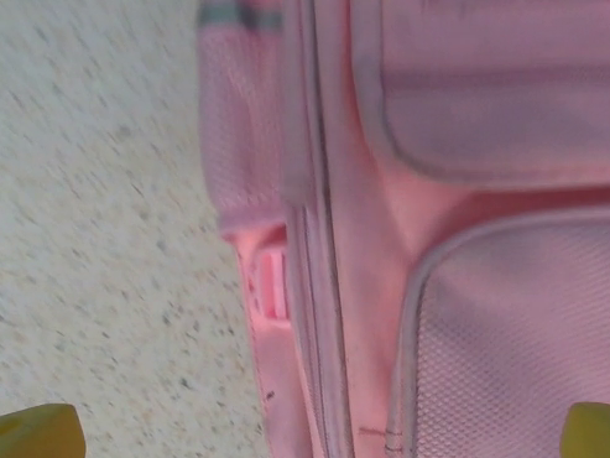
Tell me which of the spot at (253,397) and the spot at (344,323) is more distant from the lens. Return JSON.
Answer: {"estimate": "spot at (253,397)"}
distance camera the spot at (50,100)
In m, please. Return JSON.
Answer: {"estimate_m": 0.259}
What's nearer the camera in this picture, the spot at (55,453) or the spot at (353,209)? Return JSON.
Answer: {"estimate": "spot at (55,453)"}
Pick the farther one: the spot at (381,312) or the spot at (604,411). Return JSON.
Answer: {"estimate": "spot at (381,312)"}
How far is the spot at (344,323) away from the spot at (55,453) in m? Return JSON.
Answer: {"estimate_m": 0.100}
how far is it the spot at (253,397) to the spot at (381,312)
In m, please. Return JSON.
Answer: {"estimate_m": 0.092}
